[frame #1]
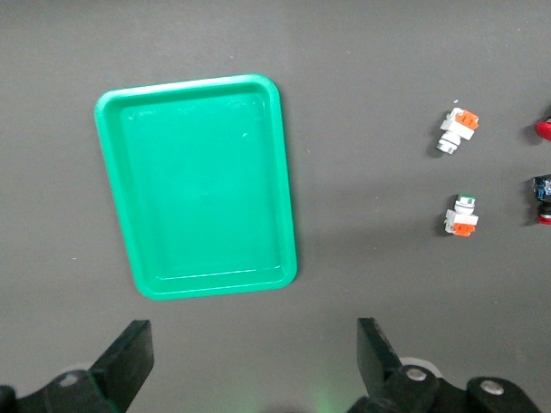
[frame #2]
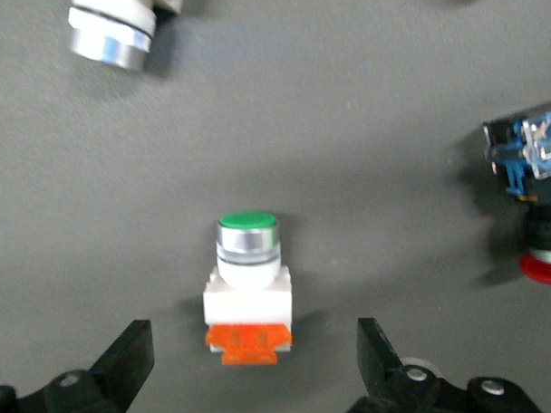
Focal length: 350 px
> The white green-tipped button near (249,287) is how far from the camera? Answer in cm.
14.8 cm
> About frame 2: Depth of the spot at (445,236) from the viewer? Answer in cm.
17.1 cm
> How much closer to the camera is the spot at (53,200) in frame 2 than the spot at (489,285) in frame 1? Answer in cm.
43.9 cm
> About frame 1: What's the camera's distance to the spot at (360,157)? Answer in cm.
54.4 cm
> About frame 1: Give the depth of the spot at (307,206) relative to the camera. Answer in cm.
56.5 cm
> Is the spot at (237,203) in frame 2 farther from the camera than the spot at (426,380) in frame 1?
Yes
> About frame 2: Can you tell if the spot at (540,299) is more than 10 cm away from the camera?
Yes
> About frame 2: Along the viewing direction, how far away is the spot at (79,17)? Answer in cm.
12.6 cm
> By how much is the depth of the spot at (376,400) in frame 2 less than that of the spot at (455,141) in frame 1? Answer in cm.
42.7 cm
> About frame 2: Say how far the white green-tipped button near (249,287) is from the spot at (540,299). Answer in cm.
15.3 cm
